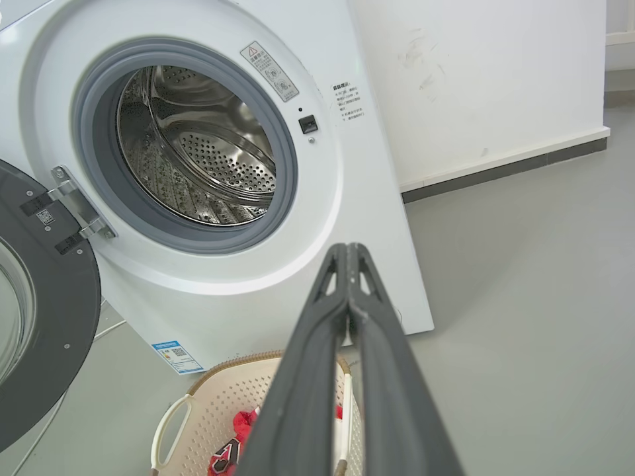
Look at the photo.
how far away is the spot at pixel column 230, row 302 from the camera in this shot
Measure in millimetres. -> 649mm.
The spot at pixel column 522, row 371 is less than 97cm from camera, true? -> Yes.
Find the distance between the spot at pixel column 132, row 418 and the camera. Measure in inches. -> 31.6in.
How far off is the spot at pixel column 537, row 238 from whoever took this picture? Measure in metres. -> 0.775m.
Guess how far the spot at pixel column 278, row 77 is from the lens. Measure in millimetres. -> 431mm.
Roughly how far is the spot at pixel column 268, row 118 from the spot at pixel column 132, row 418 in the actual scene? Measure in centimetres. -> 78.1cm.
